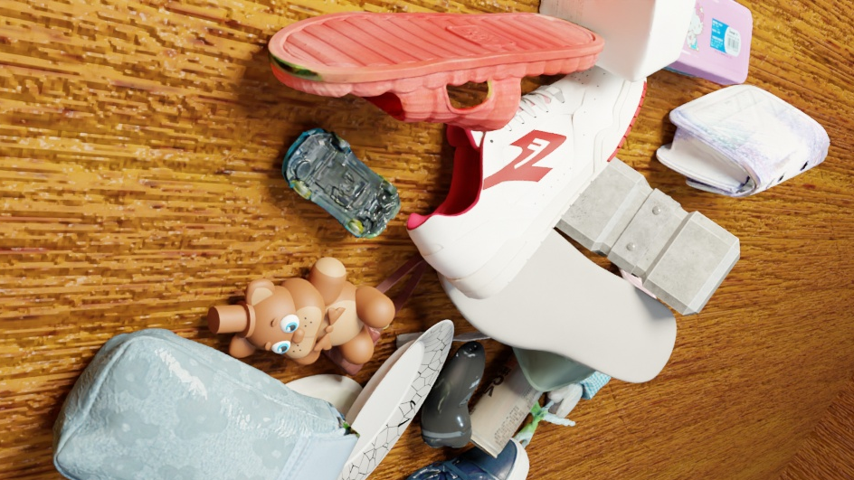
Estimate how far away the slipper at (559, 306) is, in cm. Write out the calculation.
Edge pixels: (442, 277), (676, 339)
Physical size parallel to the image plane ≈ 22.7 cm
Size in pixels = √((676 - 442)² + (339 - 277)²) = 242 px
Focal length ≈ 830 px
Distance = focal length × physical size / size in pixels = 830 × 22.7 / 242 = 77.9 cm
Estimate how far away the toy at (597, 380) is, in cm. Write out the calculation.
Edge pixels: (640, 280), (555, 417)
Physical size parallel to the image plane ≈ 18.8 cm
Size in pixels = √((640 - 555)² + (417 - 280)²) = 161 px
Distance = focal length × physical size / size in pixels = 830 × 18.8 / 161 = 96.9 cm
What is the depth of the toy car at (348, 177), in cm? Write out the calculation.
Edge pixels: (291, 143), (389, 221)
Physical size parallel to the image plane ≈ 8.7 cm
Size in pixels = √((389 - 291)² + (221 - 143)²) = 125 px
Distance = focal length × physical size / size in pixels = 830 × 8.7 / 125 = 57.8 cm
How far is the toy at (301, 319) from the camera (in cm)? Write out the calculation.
Edge pixels: (210, 307), (395, 315)
Physical size parallel to the image plane ≈ 13.6 cm
Size in pixels = √((395 - 210)² + (315 - 307)²) = 185 px
Distance = focal length × physical size / size in pixels = 830 × 13.6 / 185 = 61.0 cm
